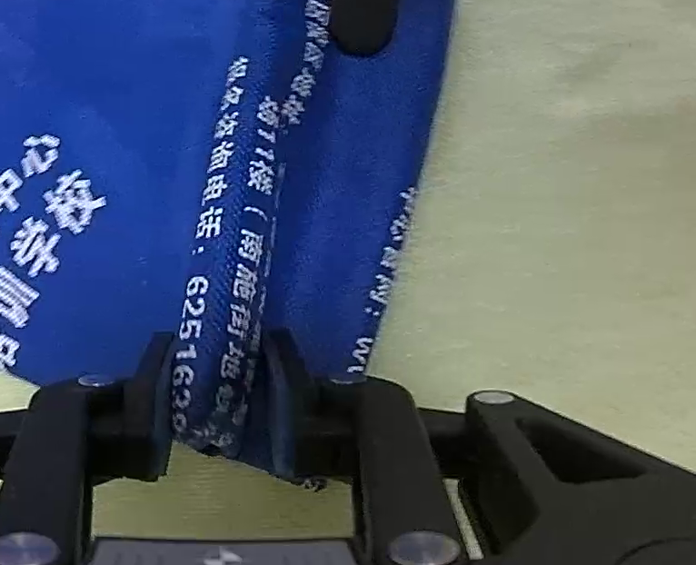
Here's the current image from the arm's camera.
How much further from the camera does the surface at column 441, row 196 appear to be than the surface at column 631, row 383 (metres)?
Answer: 0.028 m
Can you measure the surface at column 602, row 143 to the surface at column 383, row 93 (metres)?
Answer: 0.067 m
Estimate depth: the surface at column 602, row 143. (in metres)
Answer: 0.190 m
